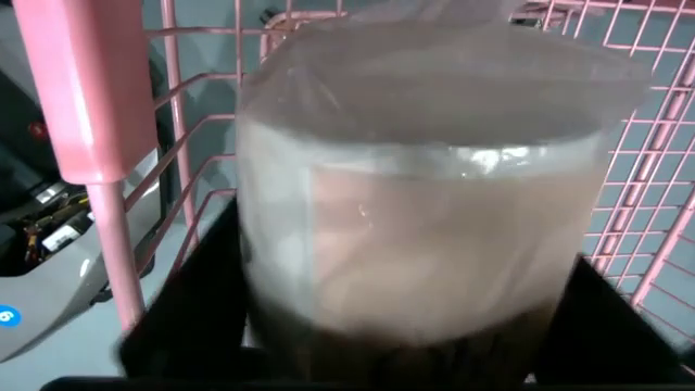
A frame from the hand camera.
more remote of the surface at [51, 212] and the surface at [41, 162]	the surface at [51, 212]
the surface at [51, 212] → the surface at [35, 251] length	77 millimetres
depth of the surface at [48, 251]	672 millimetres
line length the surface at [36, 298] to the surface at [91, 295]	81 millimetres
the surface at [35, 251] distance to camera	681 millimetres
